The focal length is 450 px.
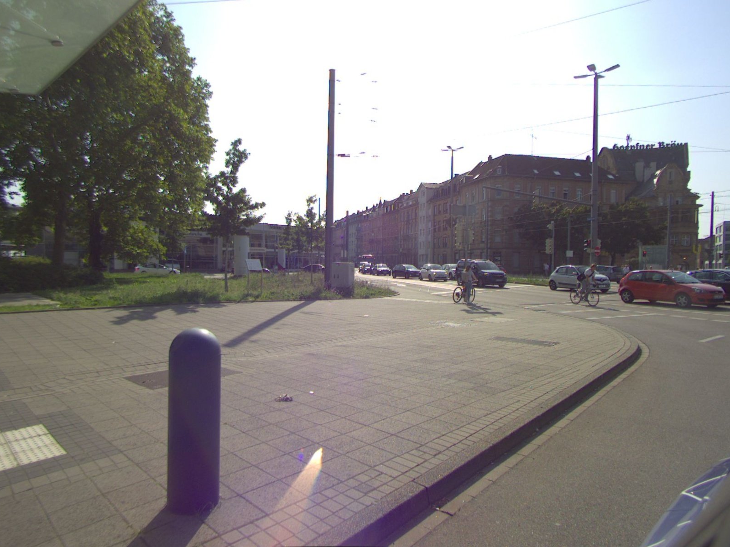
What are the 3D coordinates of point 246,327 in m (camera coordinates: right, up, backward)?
(-2.58, -1.14, -9.68)

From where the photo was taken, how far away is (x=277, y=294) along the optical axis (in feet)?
52.9

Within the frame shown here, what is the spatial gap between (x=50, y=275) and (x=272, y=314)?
1701cm

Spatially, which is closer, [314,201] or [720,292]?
[720,292]

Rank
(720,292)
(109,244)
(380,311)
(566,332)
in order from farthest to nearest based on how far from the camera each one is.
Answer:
1. (109,244)
2. (720,292)
3. (380,311)
4. (566,332)

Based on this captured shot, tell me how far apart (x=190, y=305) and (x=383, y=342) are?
678 cm

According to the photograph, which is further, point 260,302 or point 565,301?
point 565,301

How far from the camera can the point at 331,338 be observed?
29.9 feet

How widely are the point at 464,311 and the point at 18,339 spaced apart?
474 inches

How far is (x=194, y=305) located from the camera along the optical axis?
1283 centimetres

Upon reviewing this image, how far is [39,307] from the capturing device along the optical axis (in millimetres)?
10662

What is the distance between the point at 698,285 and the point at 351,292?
1342 cm

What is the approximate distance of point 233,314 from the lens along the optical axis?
11.5 meters

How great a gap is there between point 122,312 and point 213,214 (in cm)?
647

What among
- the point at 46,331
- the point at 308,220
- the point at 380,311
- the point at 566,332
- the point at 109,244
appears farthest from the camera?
the point at 109,244

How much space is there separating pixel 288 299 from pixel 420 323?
6043 millimetres

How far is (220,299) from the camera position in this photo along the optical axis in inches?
557

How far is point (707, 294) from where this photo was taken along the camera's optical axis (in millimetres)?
18245

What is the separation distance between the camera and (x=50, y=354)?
6521mm

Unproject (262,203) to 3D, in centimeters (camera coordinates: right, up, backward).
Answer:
(-406, 267, -1753)

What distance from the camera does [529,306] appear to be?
18548 millimetres

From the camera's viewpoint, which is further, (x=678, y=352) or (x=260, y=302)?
(x=260, y=302)

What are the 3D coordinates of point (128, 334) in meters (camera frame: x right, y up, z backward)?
(-4.48, -1.12, -8.30)
